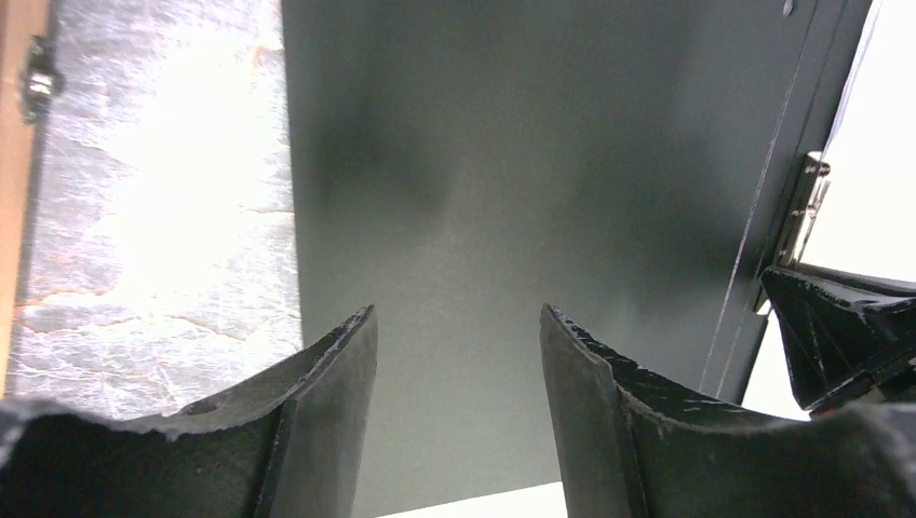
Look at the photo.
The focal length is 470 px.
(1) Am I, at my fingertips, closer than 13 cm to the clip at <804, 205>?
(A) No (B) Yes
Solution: A
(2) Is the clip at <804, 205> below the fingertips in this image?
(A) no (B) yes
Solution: A
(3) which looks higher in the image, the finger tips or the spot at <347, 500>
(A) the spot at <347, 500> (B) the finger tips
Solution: B
